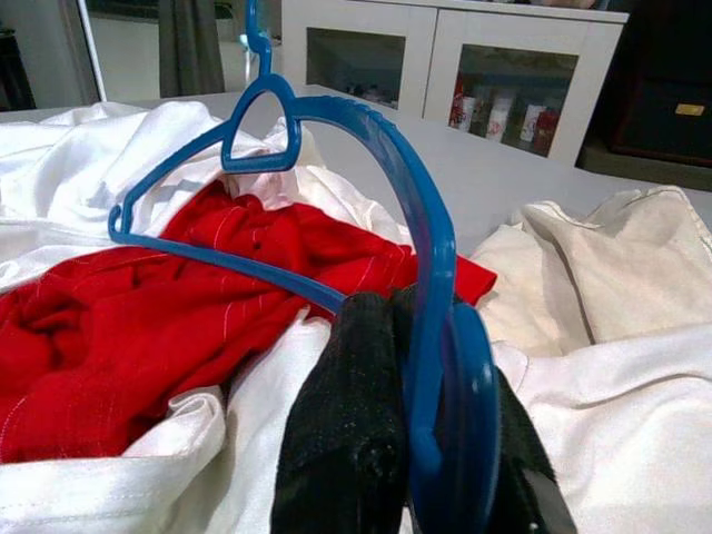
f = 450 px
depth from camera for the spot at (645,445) The spot at (645,445) sits about 18.3 cm away.
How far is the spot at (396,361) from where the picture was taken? I'd say 7.2 cm.
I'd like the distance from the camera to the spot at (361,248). Its depth is about 21.9 cm.
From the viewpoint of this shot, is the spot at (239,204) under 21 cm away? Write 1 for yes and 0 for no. 0
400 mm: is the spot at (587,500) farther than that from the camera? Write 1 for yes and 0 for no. 0
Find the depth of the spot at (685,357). About 22.3 cm from the camera.
